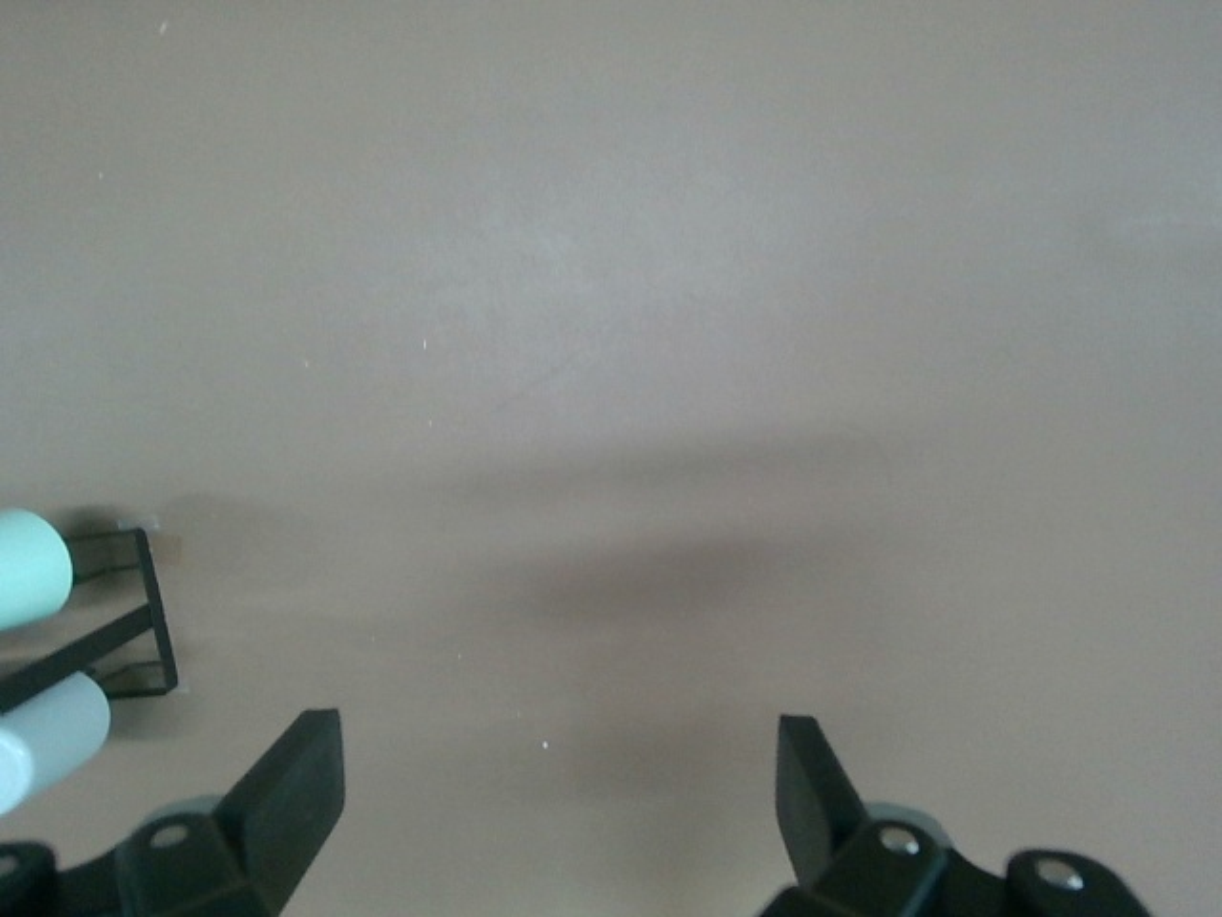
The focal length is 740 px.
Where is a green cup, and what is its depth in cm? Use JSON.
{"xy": [29, 568], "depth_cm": 45.8}
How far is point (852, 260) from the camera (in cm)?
53.2
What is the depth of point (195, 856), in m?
0.10
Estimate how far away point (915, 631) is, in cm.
57.5
